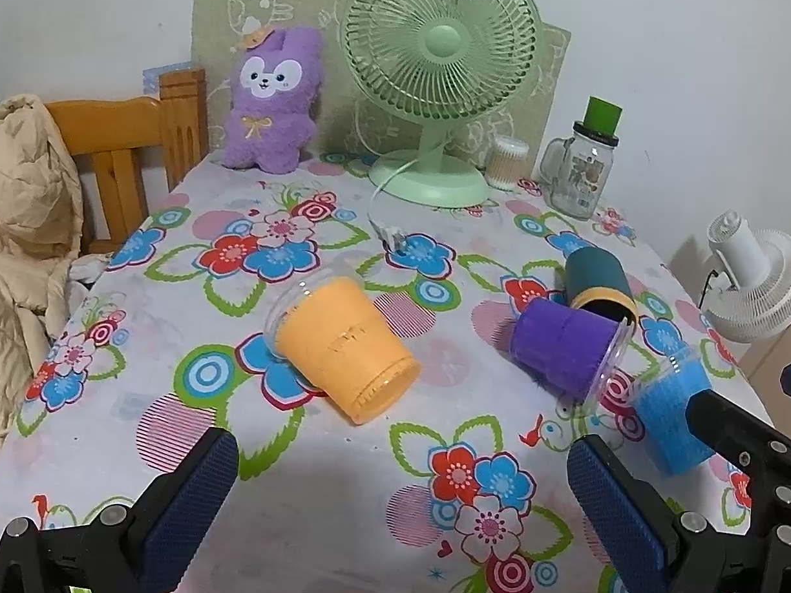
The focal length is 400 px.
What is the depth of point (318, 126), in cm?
57.8
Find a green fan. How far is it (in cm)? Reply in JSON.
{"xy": [439, 59], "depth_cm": 34.1}
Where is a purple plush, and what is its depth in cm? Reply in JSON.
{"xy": [271, 99], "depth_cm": 45.5}
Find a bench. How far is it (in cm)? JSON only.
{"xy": [124, 157], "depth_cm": 52.5}
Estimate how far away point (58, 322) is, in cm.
38.9
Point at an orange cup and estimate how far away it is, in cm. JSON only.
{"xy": [344, 349], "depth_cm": 22.2}
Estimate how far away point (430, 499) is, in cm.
21.5
